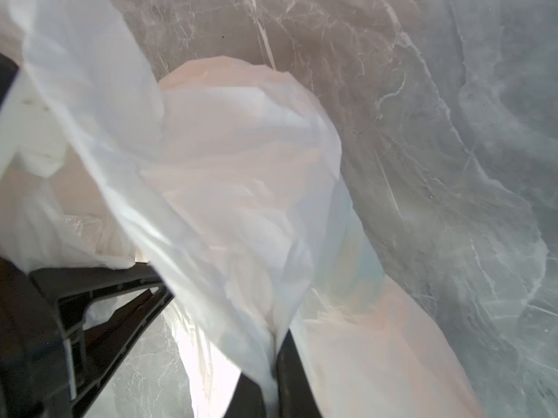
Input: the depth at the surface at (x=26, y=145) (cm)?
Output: Approximately 7.1 cm
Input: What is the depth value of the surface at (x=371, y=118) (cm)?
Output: Approximately 24.2 cm
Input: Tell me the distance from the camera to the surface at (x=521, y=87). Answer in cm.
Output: Approximately 22.1 cm
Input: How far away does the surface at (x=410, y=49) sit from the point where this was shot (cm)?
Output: Approximately 24.0 cm
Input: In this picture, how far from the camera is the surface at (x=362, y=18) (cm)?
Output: Approximately 25.0 cm
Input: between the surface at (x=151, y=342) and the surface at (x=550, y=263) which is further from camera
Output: The surface at (x=151, y=342)
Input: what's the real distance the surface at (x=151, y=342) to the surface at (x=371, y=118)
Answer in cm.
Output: Approximately 32.1 cm
